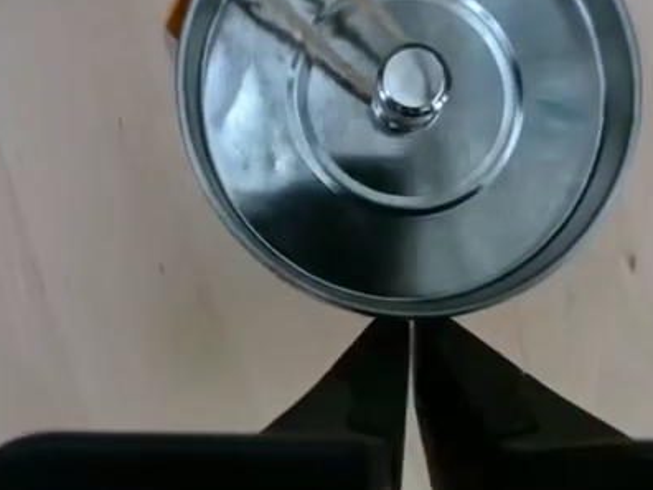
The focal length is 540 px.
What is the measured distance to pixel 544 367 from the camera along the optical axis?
0.18 meters

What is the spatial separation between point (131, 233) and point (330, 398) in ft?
0.42

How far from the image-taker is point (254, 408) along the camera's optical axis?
0.580 feet

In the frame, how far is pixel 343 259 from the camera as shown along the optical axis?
0.10 meters

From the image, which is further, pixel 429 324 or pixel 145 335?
pixel 145 335

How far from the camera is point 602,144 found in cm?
9.8

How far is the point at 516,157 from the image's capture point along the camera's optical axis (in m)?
0.10

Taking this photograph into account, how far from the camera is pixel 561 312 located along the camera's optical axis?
0.18 meters

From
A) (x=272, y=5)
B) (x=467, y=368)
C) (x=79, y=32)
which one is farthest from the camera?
(x=79, y=32)

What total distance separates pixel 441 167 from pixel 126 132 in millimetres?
117

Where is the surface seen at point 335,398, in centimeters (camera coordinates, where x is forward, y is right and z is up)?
(6.7, 0.1, -1.9)

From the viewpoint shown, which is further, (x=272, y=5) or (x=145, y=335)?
(x=145, y=335)

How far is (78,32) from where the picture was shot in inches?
6.81

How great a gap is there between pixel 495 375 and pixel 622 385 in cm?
13.7

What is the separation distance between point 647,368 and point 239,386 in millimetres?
140

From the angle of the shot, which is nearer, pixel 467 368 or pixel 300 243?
pixel 467 368

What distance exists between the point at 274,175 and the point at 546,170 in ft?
0.17

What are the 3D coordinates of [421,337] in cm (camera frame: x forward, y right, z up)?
(8.9, 1.6, -1.6)

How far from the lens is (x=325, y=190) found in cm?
9.8

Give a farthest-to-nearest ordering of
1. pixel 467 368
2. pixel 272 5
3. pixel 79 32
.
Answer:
pixel 79 32 → pixel 272 5 → pixel 467 368

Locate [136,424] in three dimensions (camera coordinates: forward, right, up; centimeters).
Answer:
(17.6, -6.1, -5.8)

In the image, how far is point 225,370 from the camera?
6.94 inches

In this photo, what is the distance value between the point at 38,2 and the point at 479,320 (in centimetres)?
17.6
